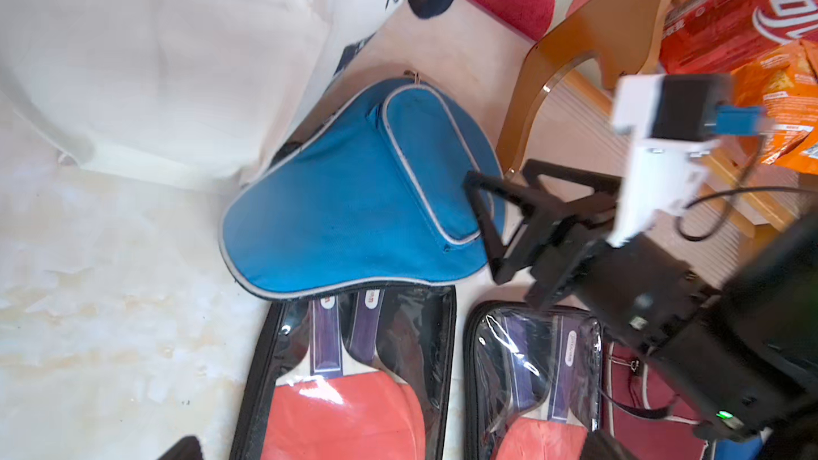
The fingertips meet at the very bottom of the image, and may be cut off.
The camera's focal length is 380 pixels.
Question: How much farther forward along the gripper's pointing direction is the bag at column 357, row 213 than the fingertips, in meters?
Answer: 0.226

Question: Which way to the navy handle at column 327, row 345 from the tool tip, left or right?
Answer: left

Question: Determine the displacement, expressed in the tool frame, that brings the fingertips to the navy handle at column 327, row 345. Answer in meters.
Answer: left: 0.049; down: 0.131; forward: 0.182

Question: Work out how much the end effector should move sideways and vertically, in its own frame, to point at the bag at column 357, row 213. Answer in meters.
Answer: left: 0.024; down: 0.038

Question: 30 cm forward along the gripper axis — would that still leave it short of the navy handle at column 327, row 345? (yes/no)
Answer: no

